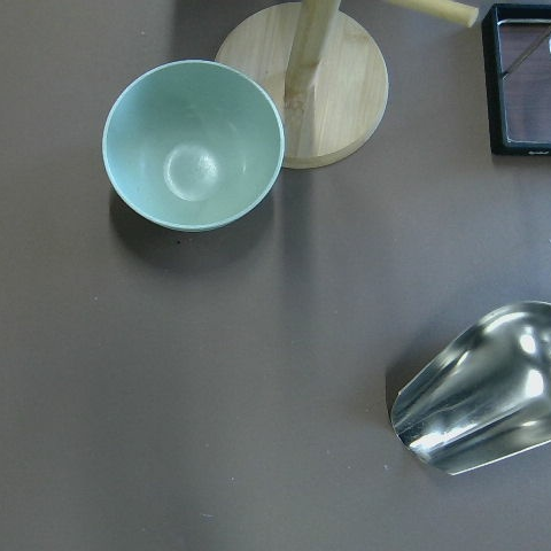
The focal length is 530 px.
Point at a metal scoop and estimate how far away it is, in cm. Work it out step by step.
Pixel: (487, 402)
Endpoints: (466, 331), (511, 455)
Size in pixels = sqrt((511 - 466)^2 + (455 - 331)^2) = 132 px
Real size ≈ 9.2 cm
Distance = focal length * real size / size in pixels = 530 * 9.2 / 132 = 36.9 cm
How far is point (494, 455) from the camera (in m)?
0.376
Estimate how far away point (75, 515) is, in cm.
39.8
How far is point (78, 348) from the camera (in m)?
0.422
